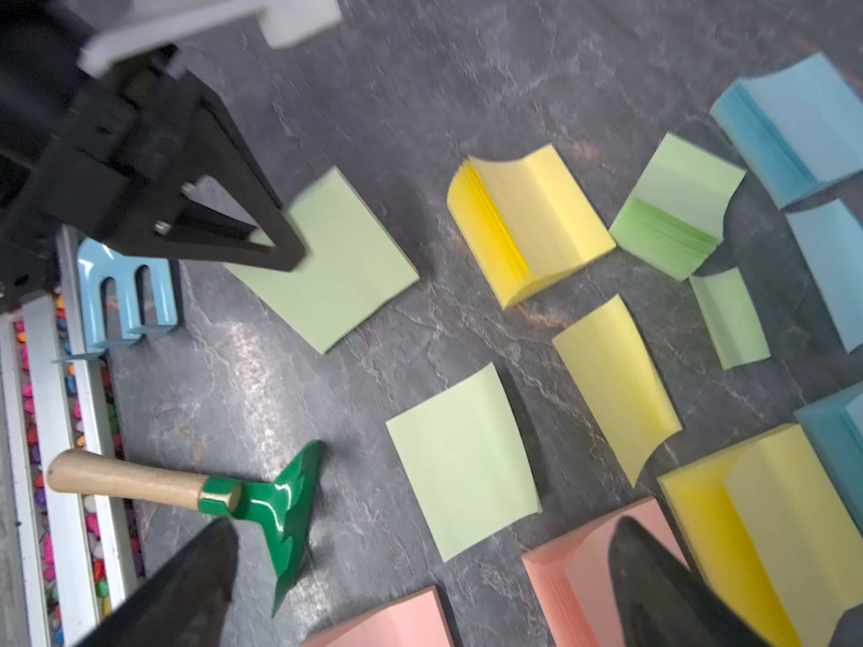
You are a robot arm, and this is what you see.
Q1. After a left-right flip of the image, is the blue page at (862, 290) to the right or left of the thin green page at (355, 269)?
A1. Left

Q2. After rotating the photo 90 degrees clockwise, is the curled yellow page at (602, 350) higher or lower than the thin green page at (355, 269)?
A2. Lower

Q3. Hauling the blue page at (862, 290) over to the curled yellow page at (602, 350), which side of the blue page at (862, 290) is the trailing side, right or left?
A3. Right

